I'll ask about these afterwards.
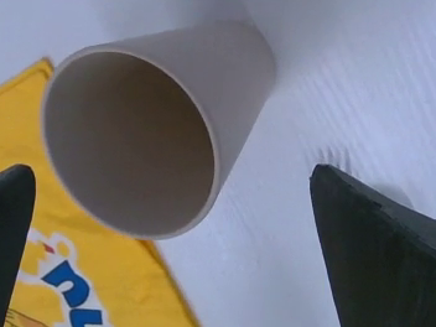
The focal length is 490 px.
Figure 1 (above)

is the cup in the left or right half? left
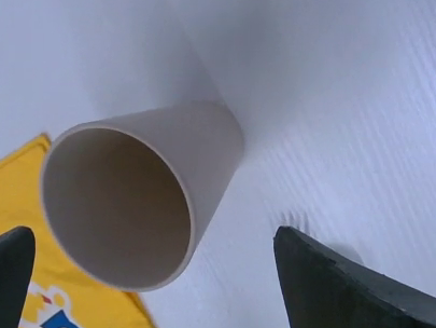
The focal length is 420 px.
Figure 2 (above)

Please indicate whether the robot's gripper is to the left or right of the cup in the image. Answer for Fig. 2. right
